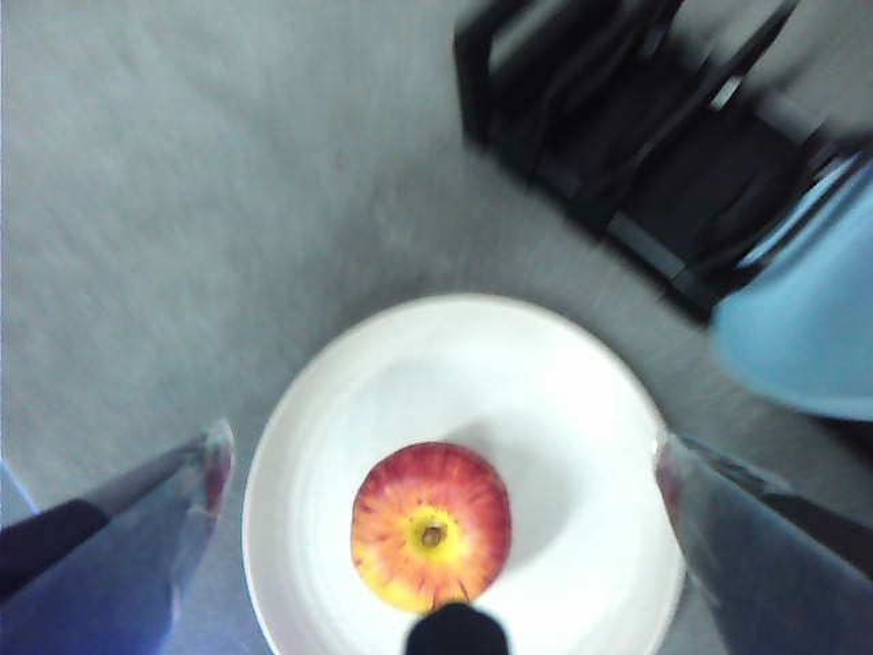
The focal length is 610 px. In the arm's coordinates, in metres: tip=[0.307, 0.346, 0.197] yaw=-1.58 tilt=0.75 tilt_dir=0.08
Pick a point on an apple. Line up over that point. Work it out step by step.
Apple: at (430, 524)
Where the gripper would land: (465, 498)
Gap right in the picture ≈ -0.013 m
Gap up in the picture ≈ -0.009 m
Picture right, in the arm's axes = (cos(yaw), sin(yaw)) = (cos(-1.58), sin(-1.58)) = (-0.009, -1.000)
Picture up, in the arm's axes = (-sin(yaw), cos(yaw)) = (1.000, -0.009)
Move = gap right × picture right + gap up × picture up = -0.013 × (-0.009, -1.000) + (-0.009) × (1.000, -0.009) = (-0.009, 0.013) m
Target = tip + move = (0.307, 0.346) + (-0.009, 0.013) = (0.298, 0.359) m
Distance to move = √((-0.009)² + 0.013²) = 0.016 m
Lined up before the move (within 0.02 m)? 0.016 < 0.02, so yes
